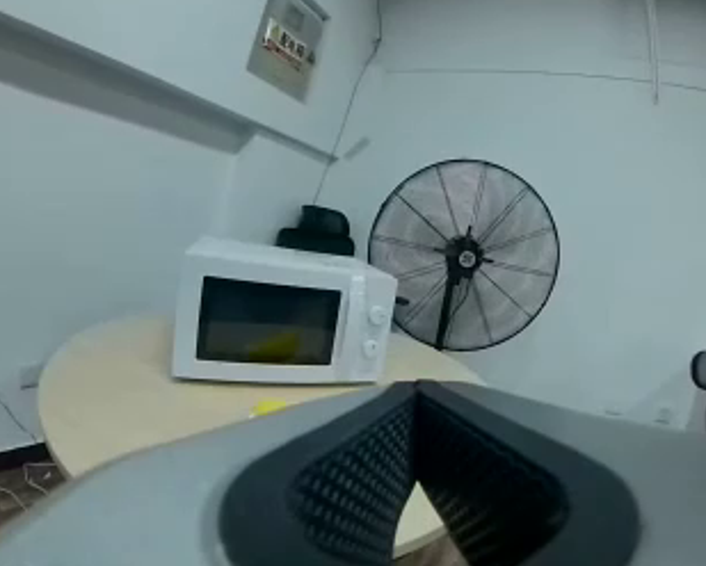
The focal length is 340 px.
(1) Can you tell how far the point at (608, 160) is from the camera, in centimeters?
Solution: 138.5 centimeters.
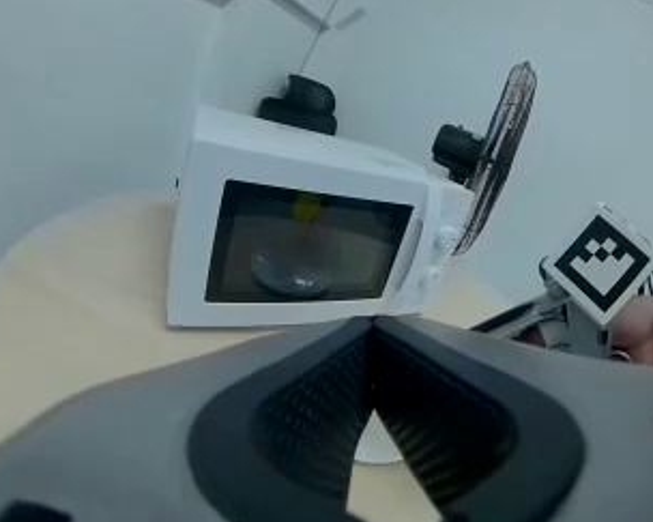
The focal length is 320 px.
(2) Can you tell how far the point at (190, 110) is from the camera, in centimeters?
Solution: 121.8 centimeters.
